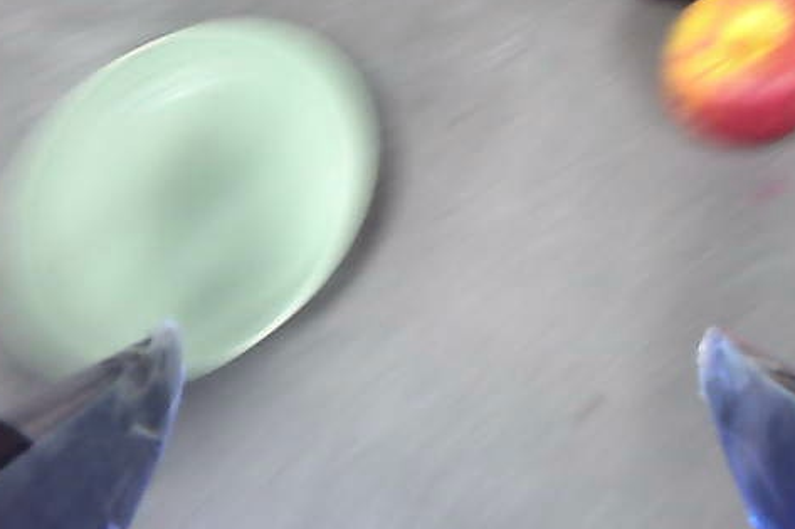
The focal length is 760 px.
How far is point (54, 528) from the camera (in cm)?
9.3
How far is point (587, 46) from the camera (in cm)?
43.1
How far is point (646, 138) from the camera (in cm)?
39.8
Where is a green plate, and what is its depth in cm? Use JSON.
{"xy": [192, 190], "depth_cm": 43.6}
